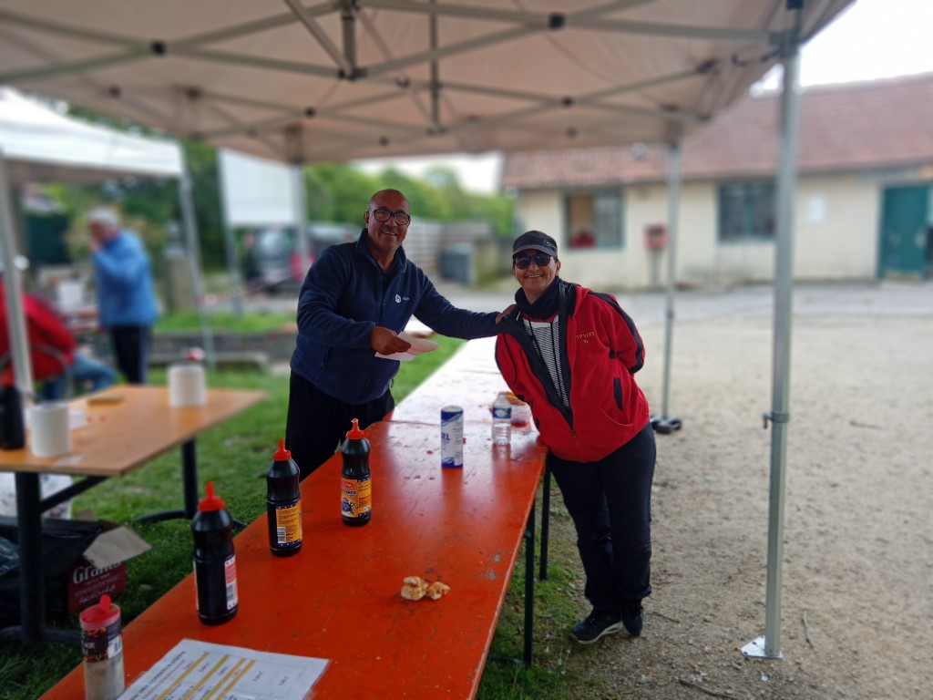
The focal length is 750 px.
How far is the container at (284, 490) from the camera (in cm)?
179.1
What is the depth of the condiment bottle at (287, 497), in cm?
179.1
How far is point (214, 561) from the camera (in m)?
1.437
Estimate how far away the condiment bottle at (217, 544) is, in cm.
147.7
